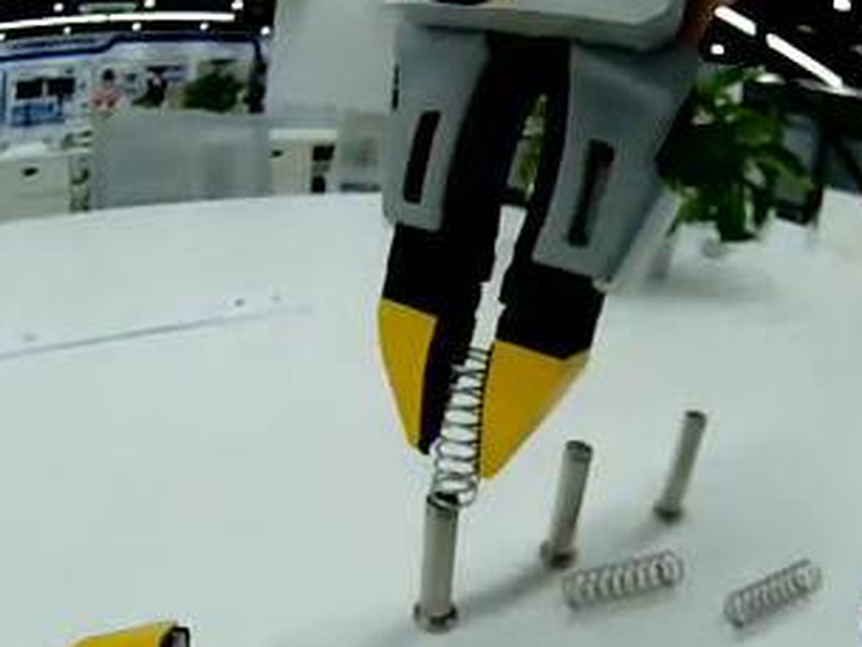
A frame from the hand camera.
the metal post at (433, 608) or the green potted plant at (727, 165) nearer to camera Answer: metal post
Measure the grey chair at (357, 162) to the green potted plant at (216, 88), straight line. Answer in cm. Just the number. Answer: 83.8
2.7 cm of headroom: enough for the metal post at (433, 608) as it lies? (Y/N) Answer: N
